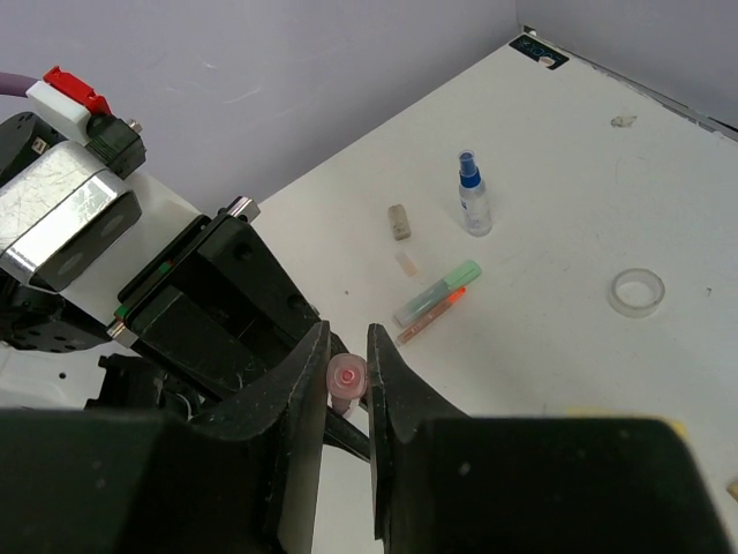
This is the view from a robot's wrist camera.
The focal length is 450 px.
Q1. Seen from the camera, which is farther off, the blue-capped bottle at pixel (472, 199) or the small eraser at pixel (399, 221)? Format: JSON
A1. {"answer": "small eraser"}

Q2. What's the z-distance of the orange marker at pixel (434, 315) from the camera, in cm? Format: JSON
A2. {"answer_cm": 54}

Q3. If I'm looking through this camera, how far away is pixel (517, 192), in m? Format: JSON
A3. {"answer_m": 0.60}

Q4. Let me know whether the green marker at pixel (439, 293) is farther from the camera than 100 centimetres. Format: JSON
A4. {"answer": false}

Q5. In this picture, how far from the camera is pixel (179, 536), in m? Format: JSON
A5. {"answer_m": 0.04}

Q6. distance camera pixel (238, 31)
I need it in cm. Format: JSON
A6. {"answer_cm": 60}

